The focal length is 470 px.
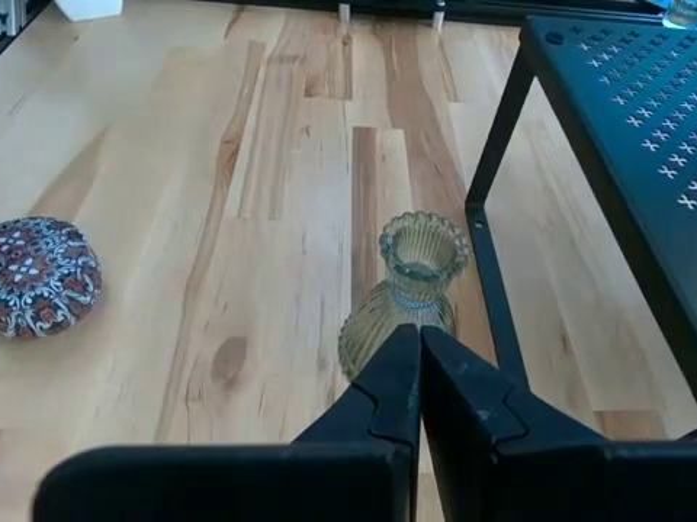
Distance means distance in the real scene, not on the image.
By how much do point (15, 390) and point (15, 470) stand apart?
4.1 centimetres

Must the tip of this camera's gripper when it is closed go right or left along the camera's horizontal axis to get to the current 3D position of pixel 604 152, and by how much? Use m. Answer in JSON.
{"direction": "right", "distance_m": 0.077}

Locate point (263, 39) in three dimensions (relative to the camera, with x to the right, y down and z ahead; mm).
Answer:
(-86, -227, 488)

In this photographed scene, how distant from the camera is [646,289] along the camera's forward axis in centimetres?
13.8

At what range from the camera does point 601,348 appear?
269 millimetres

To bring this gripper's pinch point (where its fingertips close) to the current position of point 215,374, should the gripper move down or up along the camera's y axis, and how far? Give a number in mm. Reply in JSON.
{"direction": "down", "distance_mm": 41}

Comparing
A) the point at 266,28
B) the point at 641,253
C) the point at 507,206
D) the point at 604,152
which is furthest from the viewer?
the point at 266,28

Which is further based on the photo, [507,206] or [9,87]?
[9,87]

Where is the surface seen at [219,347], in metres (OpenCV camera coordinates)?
(-0.069, 0.047, 0.262)

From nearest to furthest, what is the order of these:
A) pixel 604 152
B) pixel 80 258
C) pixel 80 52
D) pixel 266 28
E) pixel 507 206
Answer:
pixel 604 152 → pixel 80 258 → pixel 507 206 → pixel 80 52 → pixel 266 28

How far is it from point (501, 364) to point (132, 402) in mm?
195

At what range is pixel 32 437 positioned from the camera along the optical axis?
22.9cm

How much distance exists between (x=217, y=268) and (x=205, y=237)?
2.9 cm

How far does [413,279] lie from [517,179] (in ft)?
0.724

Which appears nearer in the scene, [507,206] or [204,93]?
[507,206]

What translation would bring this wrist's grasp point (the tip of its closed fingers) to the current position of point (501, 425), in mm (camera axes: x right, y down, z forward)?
(2, 3, -48)

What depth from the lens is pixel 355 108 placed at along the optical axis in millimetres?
417

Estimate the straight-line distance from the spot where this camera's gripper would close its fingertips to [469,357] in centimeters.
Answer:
2.4

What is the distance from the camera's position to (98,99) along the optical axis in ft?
1.327

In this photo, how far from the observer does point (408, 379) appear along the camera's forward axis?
0.075 m

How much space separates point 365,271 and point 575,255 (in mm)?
149

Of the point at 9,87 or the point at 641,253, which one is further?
the point at 9,87

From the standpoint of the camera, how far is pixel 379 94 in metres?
0.434

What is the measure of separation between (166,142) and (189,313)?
164 mm

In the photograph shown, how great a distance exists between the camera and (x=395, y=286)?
7.98 inches

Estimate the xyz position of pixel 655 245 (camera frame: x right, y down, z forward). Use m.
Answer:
(0.095, -0.005, 0.138)

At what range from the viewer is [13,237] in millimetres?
251
